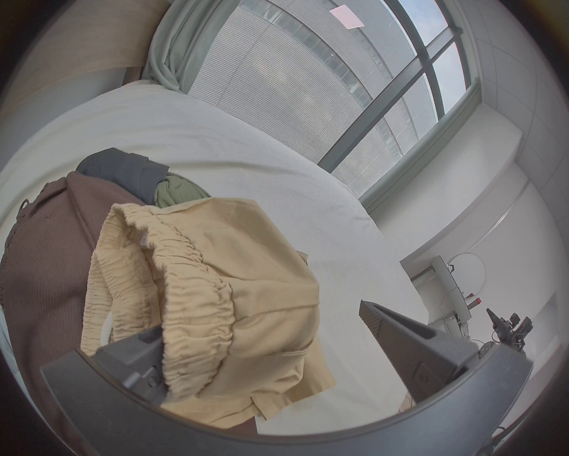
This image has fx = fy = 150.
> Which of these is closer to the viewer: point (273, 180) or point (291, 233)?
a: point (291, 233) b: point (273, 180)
a
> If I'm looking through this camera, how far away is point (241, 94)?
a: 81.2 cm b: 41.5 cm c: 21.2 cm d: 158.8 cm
a
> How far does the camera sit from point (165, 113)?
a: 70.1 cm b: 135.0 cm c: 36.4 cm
c
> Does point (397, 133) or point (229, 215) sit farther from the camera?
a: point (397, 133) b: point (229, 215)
a
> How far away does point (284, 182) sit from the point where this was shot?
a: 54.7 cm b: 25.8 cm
a
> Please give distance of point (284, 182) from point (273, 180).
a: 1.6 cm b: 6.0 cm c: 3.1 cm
b
